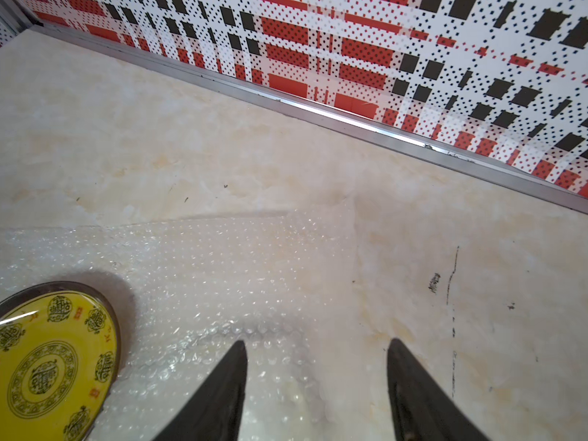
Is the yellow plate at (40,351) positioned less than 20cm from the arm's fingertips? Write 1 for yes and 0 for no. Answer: 0
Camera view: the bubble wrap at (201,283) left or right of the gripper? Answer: Horizontally, the bubble wrap is offset from the gripper to the left.
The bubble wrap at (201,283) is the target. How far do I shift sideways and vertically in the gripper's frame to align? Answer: In the gripper frame, pointing the fingers straight at the bubble wrap at (201,283) calls for a shift of 11.7cm left and 8.6cm down.
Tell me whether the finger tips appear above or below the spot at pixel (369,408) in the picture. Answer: The finger tips appear above the spot at pixel (369,408) in the picture.
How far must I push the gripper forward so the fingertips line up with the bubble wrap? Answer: Moving straight along its axis, the tool tip reaches the level of the bubble wrap after 13.8cm.
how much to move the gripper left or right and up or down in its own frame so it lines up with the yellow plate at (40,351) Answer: The alignment correction needed for the yellow plate at (40,351) in the gripper's own frame is 25.4cm left and 11.9cm down.
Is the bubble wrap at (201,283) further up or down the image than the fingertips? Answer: The bubble wrap at (201,283) is further up in the image.
